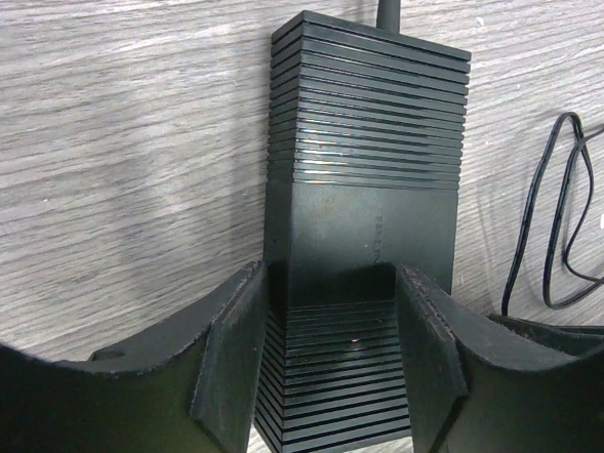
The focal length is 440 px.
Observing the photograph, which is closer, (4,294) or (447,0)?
(4,294)

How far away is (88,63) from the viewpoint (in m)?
0.133

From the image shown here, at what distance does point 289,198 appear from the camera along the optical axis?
5.28 inches

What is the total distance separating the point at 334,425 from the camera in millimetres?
144

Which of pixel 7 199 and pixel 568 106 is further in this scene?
pixel 568 106

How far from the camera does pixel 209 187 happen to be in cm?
14.9

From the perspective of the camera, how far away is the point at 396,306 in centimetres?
14.1

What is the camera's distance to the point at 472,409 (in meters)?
0.065

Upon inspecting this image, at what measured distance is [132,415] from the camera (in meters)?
0.055

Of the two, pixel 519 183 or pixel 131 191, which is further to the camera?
pixel 519 183

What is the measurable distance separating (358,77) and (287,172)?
0.037m

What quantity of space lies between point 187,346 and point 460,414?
0.047 meters

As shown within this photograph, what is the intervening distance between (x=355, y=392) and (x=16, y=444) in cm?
12.0

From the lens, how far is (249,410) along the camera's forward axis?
0.394 feet

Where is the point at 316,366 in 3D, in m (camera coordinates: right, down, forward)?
(0.005, 0.044, 0.140)

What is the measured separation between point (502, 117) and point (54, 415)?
0.201 metres

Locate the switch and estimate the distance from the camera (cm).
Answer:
(367, 147), 14.0 cm

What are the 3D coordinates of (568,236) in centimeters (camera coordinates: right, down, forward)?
(13.9, 0.5, 21.9)
